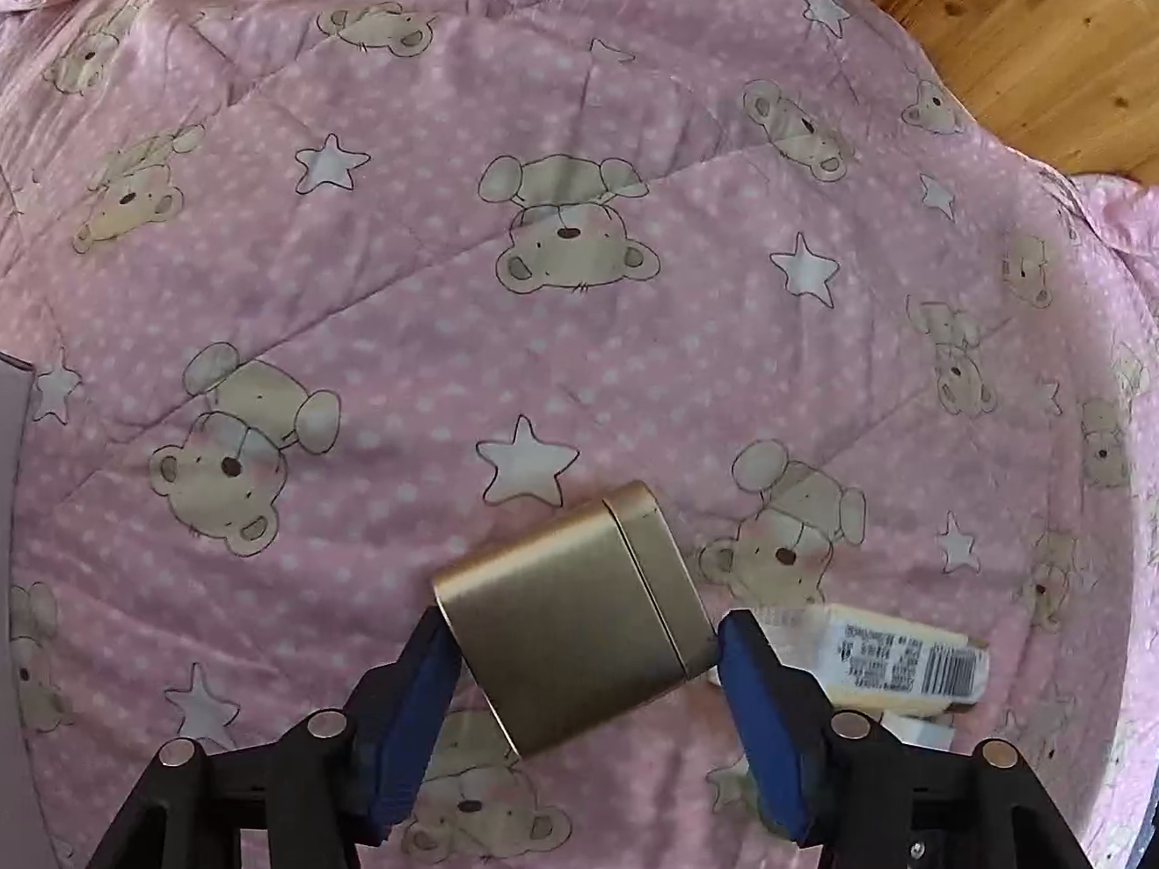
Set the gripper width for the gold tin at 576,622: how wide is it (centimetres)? 5.2 cm
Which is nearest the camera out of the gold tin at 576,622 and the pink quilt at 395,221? The gold tin
